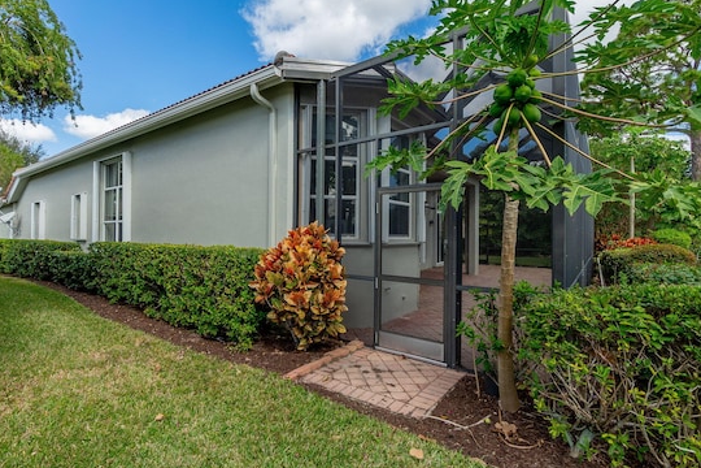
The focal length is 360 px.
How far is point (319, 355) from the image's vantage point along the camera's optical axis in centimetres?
451

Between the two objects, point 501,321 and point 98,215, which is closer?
point 501,321

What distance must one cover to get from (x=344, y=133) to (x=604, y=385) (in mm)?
4366

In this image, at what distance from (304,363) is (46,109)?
6.30 meters

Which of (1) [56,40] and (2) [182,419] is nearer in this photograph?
(2) [182,419]

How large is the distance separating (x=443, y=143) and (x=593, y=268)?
8642 mm

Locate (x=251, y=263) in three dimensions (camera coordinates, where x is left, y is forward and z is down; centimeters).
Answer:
(135, 477, 39)

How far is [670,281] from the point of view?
14.8 ft

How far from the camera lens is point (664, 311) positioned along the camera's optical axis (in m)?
2.38

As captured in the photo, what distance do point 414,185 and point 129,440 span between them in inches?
152

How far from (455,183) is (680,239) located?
42.0 ft

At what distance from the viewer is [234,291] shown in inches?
187

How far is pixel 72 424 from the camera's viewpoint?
282cm

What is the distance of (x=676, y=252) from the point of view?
7.90m

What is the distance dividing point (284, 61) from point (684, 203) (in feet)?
15.7

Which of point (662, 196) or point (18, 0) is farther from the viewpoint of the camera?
point (18, 0)

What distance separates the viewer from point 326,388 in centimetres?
368

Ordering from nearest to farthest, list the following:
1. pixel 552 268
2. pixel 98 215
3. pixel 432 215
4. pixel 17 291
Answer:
pixel 552 268 → pixel 432 215 → pixel 17 291 → pixel 98 215

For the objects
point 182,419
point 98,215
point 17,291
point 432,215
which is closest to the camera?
point 182,419

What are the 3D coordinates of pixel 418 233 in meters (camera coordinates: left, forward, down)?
(-0.88, 4.83, -0.01)

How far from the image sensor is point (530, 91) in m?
2.53

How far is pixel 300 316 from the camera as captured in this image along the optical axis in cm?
438

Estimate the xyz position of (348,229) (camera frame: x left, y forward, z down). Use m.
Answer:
(0.05, 5.53, -0.07)
